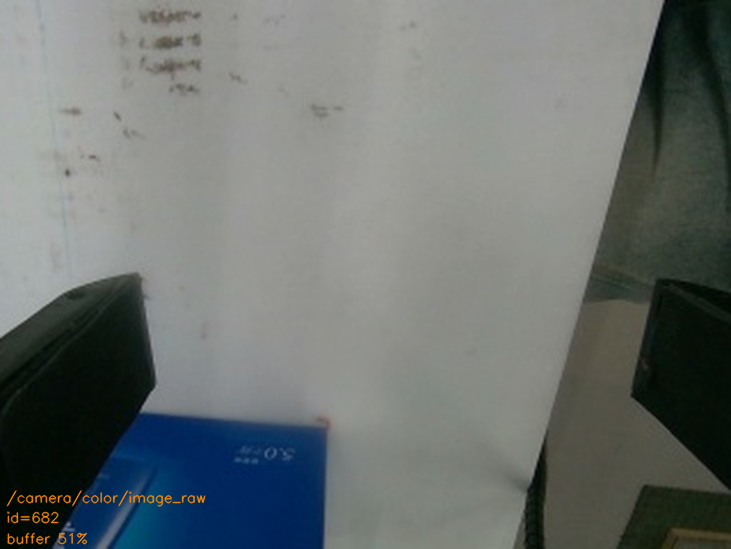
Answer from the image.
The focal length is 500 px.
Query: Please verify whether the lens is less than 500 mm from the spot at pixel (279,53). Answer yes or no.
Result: yes
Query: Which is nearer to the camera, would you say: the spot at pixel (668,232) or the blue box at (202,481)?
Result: the blue box at (202,481)
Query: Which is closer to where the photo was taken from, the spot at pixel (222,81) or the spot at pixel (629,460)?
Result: the spot at pixel (222,81)
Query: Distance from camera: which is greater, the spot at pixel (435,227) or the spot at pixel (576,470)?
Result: the spot at pixel (576,470)
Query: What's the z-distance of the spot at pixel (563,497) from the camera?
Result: approximately 1176 mm
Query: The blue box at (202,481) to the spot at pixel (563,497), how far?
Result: approximately 1142 mm
